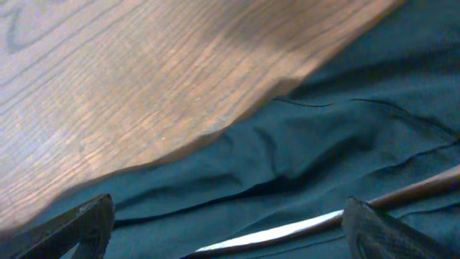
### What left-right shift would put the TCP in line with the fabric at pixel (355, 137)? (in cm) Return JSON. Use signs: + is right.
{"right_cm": 10.6}

